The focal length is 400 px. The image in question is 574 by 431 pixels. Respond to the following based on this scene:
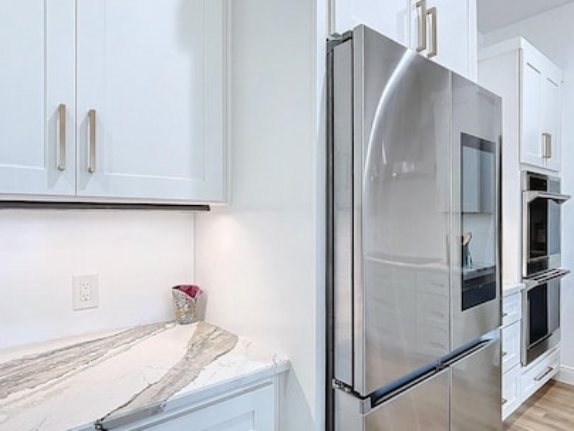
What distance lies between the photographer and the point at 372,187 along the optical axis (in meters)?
1.02

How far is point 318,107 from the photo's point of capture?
1077mm

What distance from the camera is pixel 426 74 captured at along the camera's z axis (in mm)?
1168

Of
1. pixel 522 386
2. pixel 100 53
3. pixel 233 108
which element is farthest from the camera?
pixel 522 386

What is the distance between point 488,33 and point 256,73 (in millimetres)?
3402

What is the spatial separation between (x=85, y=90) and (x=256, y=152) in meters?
0.51

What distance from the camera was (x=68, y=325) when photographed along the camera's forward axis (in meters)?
1.40

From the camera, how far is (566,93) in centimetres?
317

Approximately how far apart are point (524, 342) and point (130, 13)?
2.75 meters

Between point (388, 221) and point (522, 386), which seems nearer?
point (388, 221)

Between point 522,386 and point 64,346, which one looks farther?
point 522,386

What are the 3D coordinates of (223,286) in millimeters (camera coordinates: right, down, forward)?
(-229, 262, 1482)

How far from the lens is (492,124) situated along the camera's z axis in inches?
59.1

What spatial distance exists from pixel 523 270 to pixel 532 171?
2.32 ft

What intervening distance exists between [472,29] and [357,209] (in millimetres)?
1242

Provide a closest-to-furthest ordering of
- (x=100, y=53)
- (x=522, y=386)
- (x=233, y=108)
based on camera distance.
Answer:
(x=100, y=53), (x=233, y=108), (x=522, y=386)

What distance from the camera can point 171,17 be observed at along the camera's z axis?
1.28 meters

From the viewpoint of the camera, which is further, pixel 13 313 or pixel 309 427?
pixel 13 313

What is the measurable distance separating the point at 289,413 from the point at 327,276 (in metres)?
0.43

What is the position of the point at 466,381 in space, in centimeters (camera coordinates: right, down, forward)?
(62, 58, 135)

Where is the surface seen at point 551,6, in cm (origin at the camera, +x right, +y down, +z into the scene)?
(223, -175, 321)

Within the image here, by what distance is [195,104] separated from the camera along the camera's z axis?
1.35 meters

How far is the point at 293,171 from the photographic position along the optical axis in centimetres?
114
